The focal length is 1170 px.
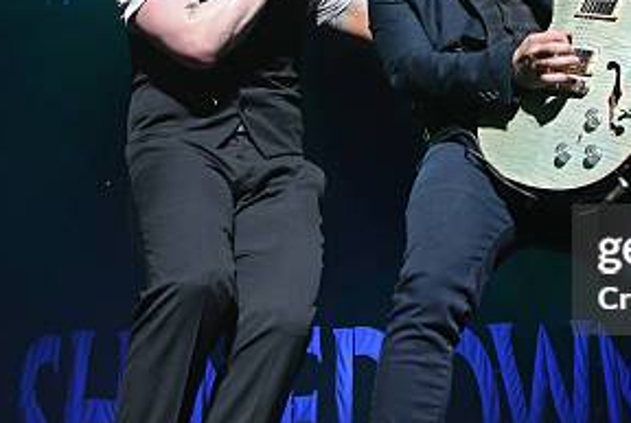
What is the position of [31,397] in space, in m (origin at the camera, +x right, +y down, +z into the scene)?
(-1.91, 1.25, 8.34)

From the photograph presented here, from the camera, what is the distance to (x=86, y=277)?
28.2 feet

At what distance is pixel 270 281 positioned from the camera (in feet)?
9.26

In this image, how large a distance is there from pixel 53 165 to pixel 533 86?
6.08 meters

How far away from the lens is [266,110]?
304cm

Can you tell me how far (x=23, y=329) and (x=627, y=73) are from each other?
6.52 m

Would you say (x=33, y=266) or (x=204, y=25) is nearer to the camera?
(x=204, y=25)

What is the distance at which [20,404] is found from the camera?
832cm

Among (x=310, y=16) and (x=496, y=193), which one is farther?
(x=310, y=16)

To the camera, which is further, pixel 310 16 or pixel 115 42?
pixel 115 42

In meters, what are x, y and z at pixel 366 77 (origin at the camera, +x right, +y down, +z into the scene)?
(0.37, -0.96, 8.36)

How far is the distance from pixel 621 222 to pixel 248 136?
961 millimetres

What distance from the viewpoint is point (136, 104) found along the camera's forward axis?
3.06 m

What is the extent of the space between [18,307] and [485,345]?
3307 millimetres

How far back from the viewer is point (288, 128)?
306cm

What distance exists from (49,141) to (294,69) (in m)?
5.45

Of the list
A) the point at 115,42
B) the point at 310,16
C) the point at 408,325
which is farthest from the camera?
the point at 115,42

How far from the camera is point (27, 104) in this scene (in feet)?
26.6

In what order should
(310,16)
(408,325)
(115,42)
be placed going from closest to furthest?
(408,325) < (310,16) < (115,42)

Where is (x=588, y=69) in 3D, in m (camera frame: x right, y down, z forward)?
(0.67, -0.35, 2.81)

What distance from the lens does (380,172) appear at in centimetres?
860

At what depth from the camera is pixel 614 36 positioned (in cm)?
282

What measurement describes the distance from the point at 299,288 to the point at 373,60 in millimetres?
5715
